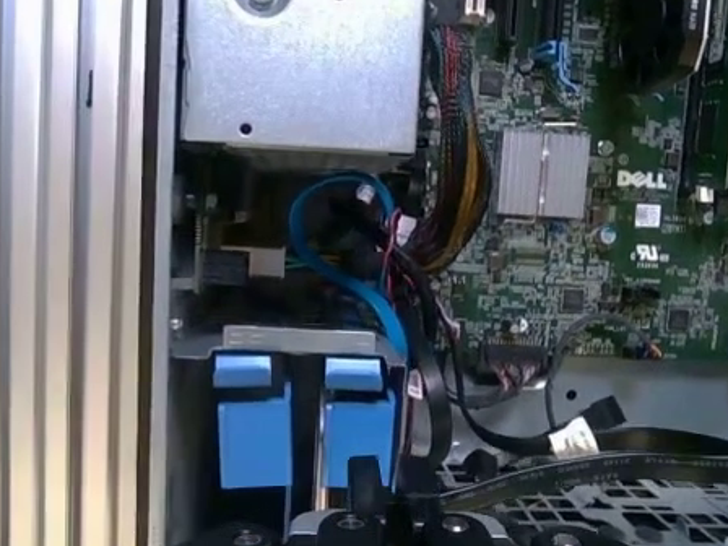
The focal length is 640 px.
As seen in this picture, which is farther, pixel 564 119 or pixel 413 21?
pixel 564 119

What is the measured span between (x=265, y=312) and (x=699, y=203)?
24.0 cm

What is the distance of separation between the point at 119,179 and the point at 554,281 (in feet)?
0.750

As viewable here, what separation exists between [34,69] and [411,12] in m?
0.232

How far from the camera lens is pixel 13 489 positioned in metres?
0.331

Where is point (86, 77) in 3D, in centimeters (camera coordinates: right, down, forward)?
(-14.0, -9.9, 31.9)

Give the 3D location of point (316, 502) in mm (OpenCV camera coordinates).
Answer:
(-15, 72, 198)

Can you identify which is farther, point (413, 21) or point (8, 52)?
point (8, 52)

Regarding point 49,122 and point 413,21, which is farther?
point 49,122

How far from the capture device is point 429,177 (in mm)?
301

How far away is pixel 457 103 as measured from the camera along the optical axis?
0.242 meters

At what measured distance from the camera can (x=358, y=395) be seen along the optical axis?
191 mm

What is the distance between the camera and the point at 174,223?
180 mm

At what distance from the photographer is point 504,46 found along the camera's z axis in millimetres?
316

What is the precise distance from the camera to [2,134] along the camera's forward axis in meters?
0.316

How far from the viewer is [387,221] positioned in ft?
0.775

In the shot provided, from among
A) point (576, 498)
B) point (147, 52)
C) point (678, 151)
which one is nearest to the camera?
point (147, 52)

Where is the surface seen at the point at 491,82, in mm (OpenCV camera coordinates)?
(62, -93, 316)

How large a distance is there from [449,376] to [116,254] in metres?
0.183

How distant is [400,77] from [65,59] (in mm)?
223

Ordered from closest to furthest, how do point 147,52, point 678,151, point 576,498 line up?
point 147,52
point 576,498
point 678,151

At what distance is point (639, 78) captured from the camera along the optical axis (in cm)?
28.1

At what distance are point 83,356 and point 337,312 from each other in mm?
171
